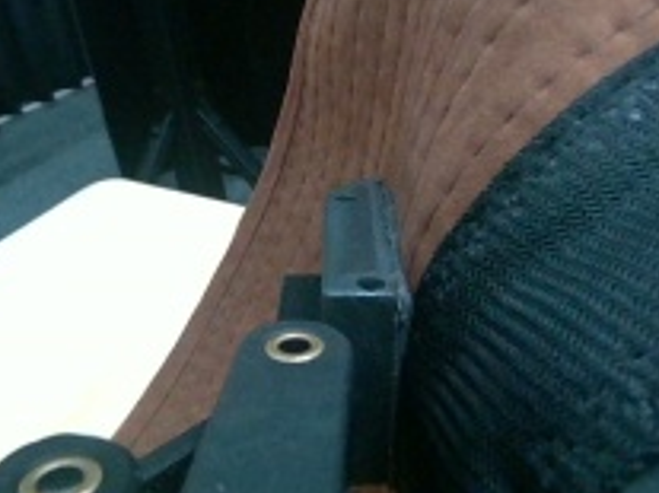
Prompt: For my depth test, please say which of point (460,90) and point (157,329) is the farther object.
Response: Point (157,329).

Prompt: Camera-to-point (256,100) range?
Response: 156.0 cm.

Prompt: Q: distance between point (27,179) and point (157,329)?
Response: 171.6 cm.

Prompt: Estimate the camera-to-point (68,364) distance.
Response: 41.9 cm.

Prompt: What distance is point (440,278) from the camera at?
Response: 7.9 cm.

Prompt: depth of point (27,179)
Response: 196.2 cm.

